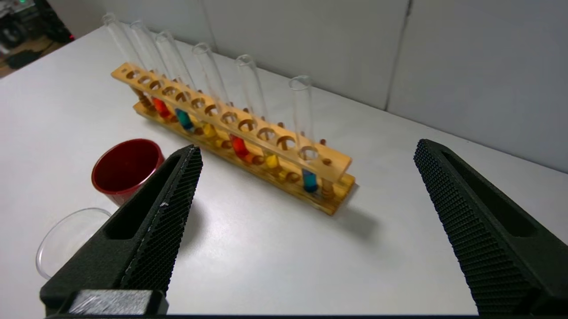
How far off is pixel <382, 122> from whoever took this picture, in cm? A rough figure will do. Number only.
47

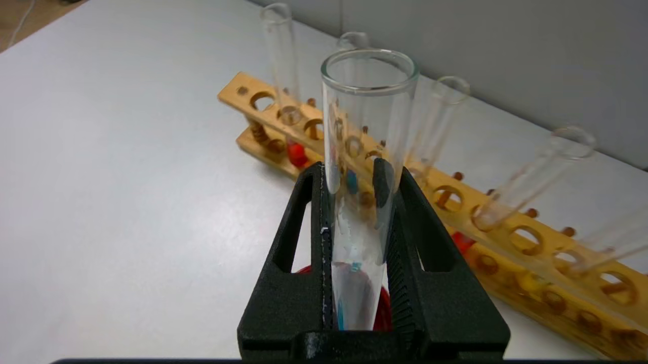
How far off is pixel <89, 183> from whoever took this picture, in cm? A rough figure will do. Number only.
35

